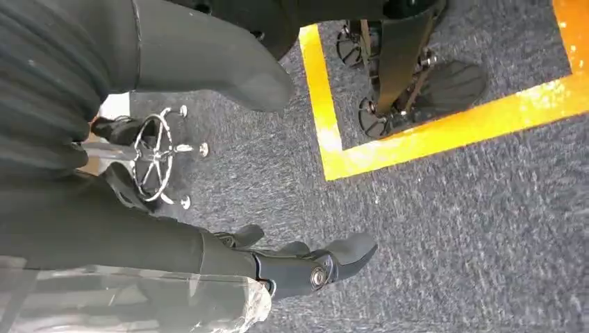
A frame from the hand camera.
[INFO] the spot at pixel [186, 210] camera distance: 41.1 in
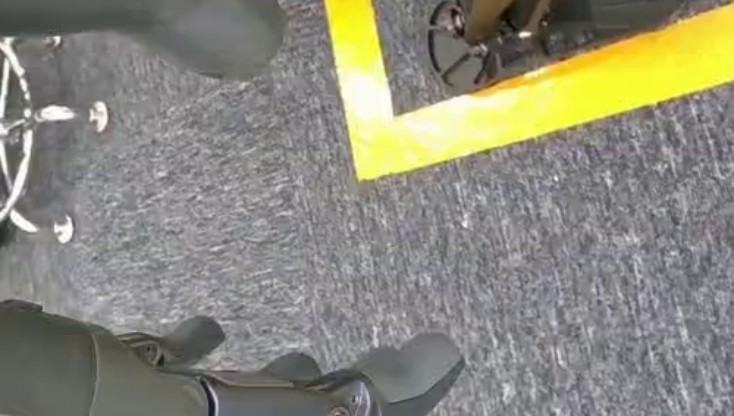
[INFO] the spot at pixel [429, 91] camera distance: 26.6 in
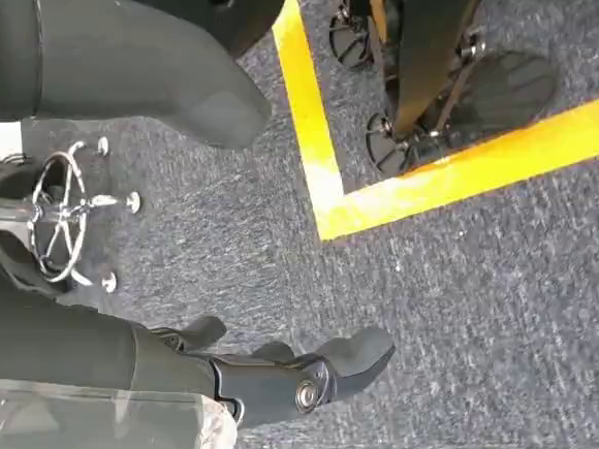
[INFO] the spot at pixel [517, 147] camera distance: 22.3 in
